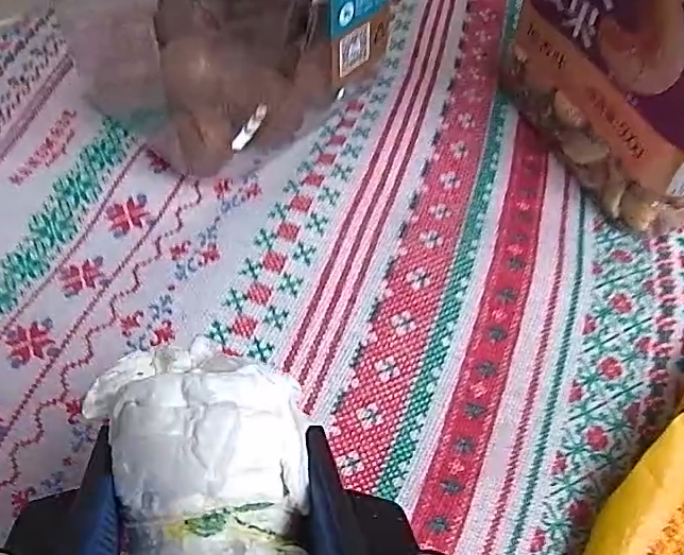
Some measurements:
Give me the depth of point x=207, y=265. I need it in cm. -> about 19.6 cm
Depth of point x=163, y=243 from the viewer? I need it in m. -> about 0.205 m
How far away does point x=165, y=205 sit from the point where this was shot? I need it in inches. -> about 8.5 in
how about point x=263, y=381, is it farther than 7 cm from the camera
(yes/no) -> yes
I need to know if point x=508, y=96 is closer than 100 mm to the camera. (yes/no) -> no
